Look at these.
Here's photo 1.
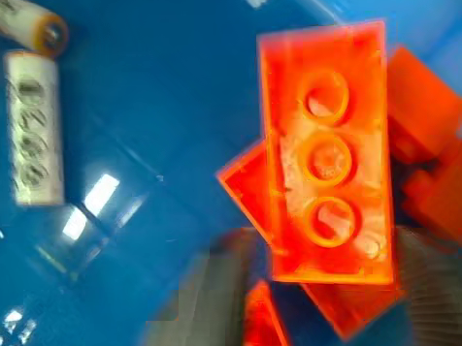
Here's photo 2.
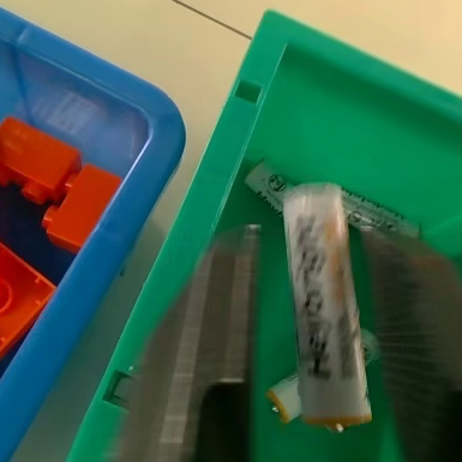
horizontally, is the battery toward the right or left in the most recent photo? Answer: right
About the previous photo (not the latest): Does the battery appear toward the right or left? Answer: left
